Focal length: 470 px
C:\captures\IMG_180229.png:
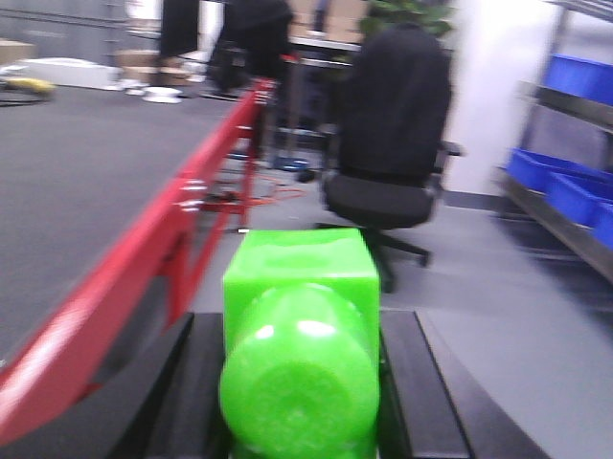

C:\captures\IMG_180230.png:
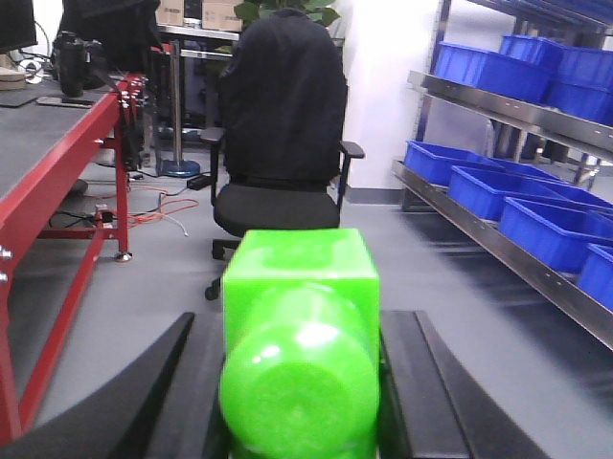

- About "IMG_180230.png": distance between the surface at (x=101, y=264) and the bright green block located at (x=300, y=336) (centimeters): 220
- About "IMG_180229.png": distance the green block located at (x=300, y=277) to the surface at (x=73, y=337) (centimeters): 53
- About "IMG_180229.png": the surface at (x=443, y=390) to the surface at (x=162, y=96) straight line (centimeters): 174
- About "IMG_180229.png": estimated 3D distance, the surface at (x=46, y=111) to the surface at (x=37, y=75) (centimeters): 42
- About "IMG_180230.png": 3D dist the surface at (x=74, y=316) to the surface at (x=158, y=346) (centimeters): 187
